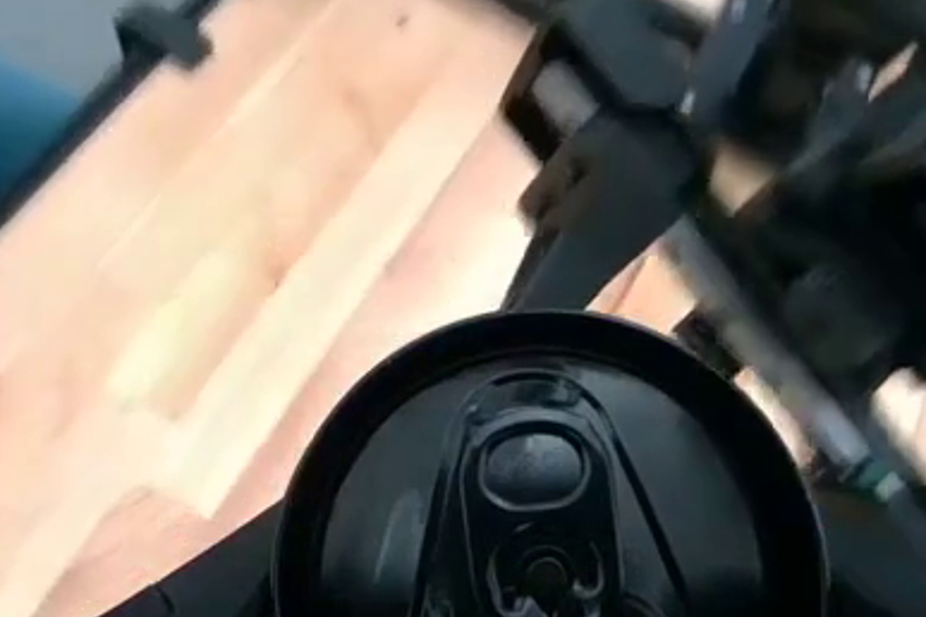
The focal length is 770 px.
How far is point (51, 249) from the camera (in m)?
0.446
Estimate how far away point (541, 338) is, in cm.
8.7
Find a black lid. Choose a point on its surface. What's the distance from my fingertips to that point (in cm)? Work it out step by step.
Where the fingertips would meet: pixel (537, 517), depth ≈ 10.9 cm
Black lid: pixel (553, 579), depth ≈ 8.0 cm
Ahead = object depth - fingertip depth = 8.0 - 10.9 = -2.9 cm
Right of the fingertips ≈ -0.1 cm
Down from the fingertips ≈ 0.2 cm
Distance = sqrt(ahead^2 + right^2 + down^2) = sqrt((-2.9)^2 + (-0.1)^2 + 0.2^2) = 2.9 cm
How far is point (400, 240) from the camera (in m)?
0.488
